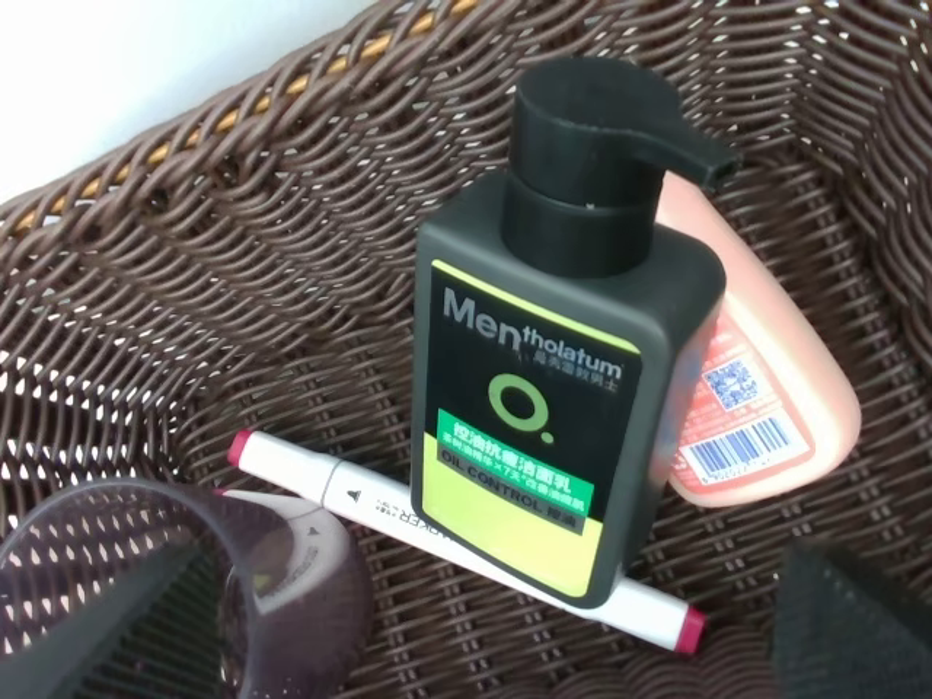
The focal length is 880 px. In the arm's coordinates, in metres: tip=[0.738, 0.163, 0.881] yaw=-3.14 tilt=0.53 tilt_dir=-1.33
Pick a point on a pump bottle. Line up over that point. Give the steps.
Pump bottle: pixel (545, 392)
Where the gripper would land: (540, 517)
Error right in the picture ~ 0.003 m
Error up in the picture ~ 0.029 m
Picture right, in the arm's axes = (cos(yaw), sin(yaw)) = (cos(-3.14), sin(-3.14)) = (-1.000, -0.002)
Picture up, in the arm's axes = (-sin(yaw), cos(yaw)) = (0.002, -1.000)
Move = error right * picture right + error up * picture up = 0.003 * (-1.000, -0.002) + 0.029 * (0.002, -1.000) = (-0.003, -0.029) m
Target = tip + move = (0.738, 0.163) + (-0.003, -0.029) = (0.735, 0.134) m
Distance to move = sqrt((-0.003)**2 + (-0.029)**2) = 0.029 m
Lined up before the move (within 0.02 m)? 0.029 >= 0.02, so no
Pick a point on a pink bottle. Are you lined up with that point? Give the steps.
Pink bottle: pixel (750, 392)
Where the gripper would land: (540, 517)
Error right in the picture ~ 0.052 m
Error up in the picture ~ 0.030 m
Picture right, in the arm's axes = (cos(yaw), sin(yaw)) = (cos(-3.14), sin(-3.14)) = (-1.000, -0.002)
Picture up, in the arm's axes = (-sin(yaw), cos(yaw)) = (0.002, -1.000)
Move = error right * picture right + error up * picture up = 0.052 * (-1.000, -0.002) + 0.030 * (0.002, -1.000) = (-0.052, -0.030) m
Target = tip + move = (0.738, 0.163) + (-0.052, -0.030) = (0.686, 0.133) m
Distance to move = sqrt((-0.052)**2 + (-0.030)**2) = 0.060 m
Lined up (within 0.02 m)? 0.060 >= 0.02, so no
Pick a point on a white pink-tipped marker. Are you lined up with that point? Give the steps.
White pink-tipped marker: pixel (364, 495)
Where the gripper would land: (540, 517)
Error right in the picture ~ -0.056 m
Error up in the picture ~ 0.003 m
Picture right, in the arm's axes = (cos(yaw), sin(yaw)) = (cos(-3.14), sin(-3.14)) = (-1.000, -0.002)
Picture up, in the arm's axes = (-sin(yaw), cos(yaw)) = (0.002, -1.000)
Move = error right * picture right + error up * picture up = -0.056 * (-1.000, -0.002) + 0.003 * (0.002, -1.000) = (0.056, -0.003) m
Target = tip + move = (0.738, 0.163) + (0.056, -0.003) = (0.794, 0.160) m
Distance to move = sqrt(0.056**2 + (-0.003)**2) = 0.056 m
Lined up (within 0.02 m)? 0.056 >= 0.02, so no
